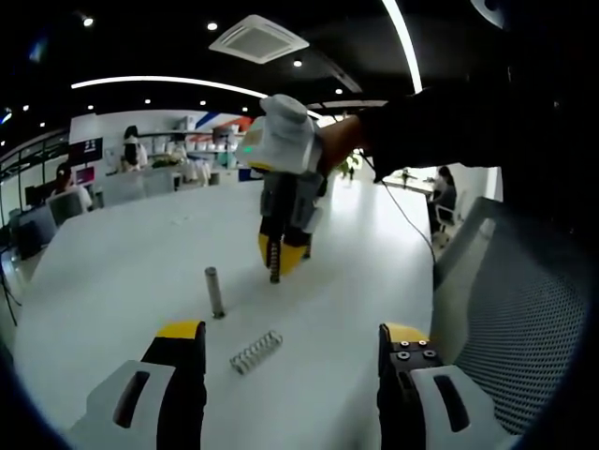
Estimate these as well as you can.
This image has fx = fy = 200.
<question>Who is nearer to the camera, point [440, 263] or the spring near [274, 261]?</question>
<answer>spring near [274, 261]</answer>
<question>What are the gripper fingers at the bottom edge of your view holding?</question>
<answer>They are open and holding nothing.</answer>
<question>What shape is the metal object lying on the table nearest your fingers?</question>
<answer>It is a coil, wound in a helix.</answer>
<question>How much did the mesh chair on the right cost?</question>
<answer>Can't tell from the photo.</answer>
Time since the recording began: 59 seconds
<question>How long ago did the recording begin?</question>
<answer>The recording began 59 seconds ago.</answer>
